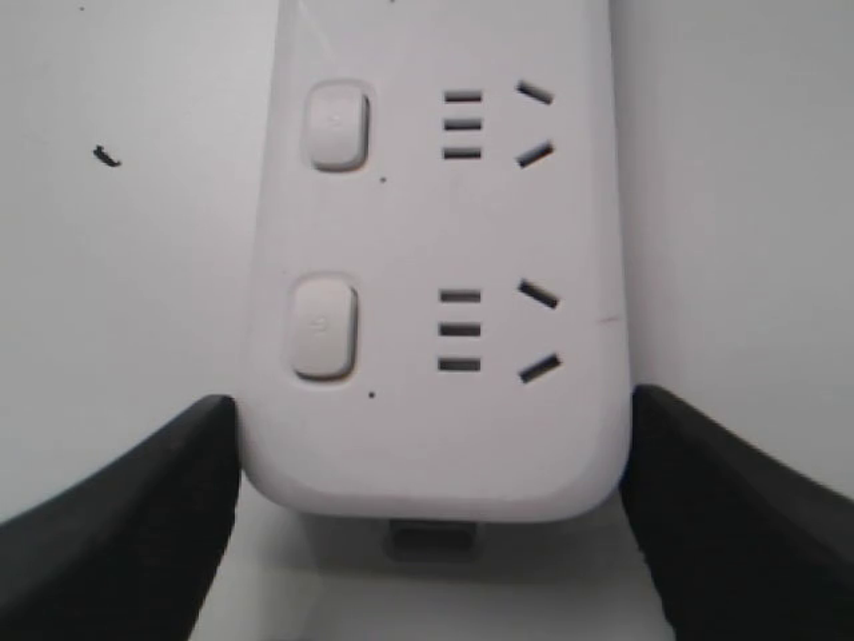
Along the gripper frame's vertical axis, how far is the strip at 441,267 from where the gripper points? 34 mm up
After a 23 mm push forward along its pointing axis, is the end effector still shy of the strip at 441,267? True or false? False
